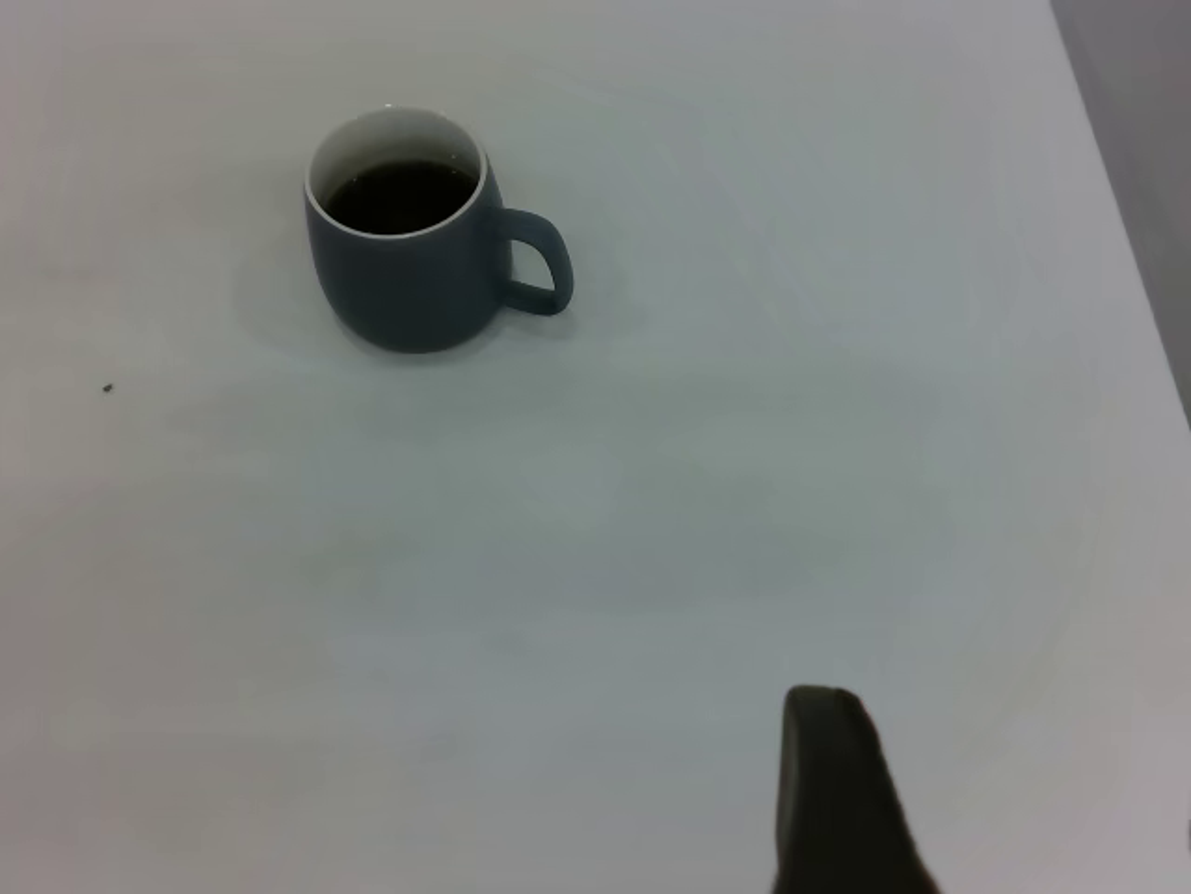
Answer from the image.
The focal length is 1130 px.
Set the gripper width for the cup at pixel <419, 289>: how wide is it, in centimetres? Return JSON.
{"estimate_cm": 9.1}
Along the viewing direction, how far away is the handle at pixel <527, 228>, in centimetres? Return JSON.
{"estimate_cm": 53.7}
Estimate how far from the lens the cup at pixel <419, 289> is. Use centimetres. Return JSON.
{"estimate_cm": 51.4}
